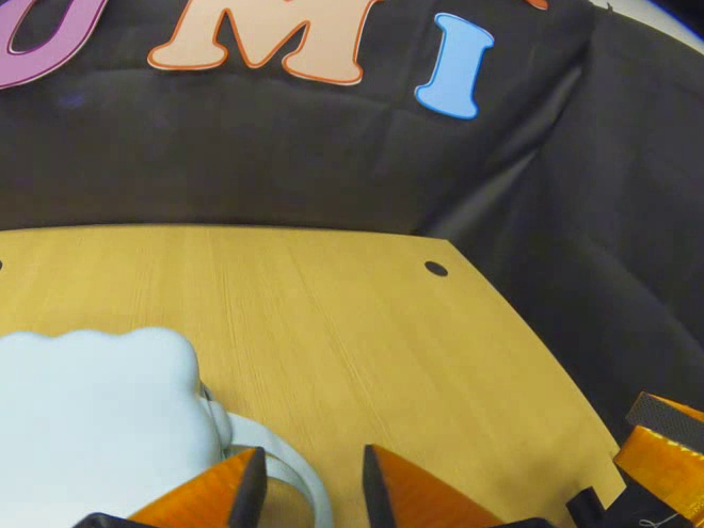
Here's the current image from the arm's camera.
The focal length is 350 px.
At what distance from the camera does the spot at (392, 155) appear, in inches? No need to be exact. Don't use digits. Twenty-five inches.
Estimate how far from the lens the table seen at (323, 328) is. (Unit: inches) No need to be exact. Don't use digits. Eighteen inches.
What's the camera depth reading for the spot at (310, 306), in inches? No need to be exact. Don't use digits. Nineteen inches.
closer one? the spot at (578, 240) / the spot at (198, 202) The spot at (198, 202).
Say how far the table seen at (323, 328) is from the spot at (403, 128). (Unit: inches) No need to be exact. Don't use digits. Eighteen inches.
Tell me which of the spot at (403, 128) and the spot at (207, 265) sits nearer to the lens. The spot at (207, 265).
What distance separates the spot at (300, 69) from the camera, in inches? No need to be exact. Don't use digits. Eighteen inches.
